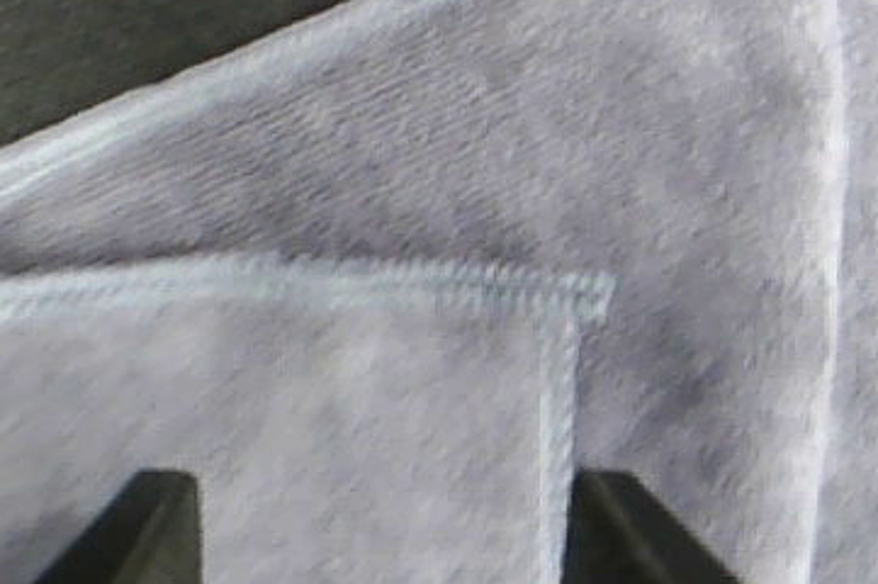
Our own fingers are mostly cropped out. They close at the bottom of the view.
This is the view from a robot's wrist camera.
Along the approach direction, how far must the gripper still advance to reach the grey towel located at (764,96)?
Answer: Approximately 58 mm.
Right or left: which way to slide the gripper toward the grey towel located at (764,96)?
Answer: Right.
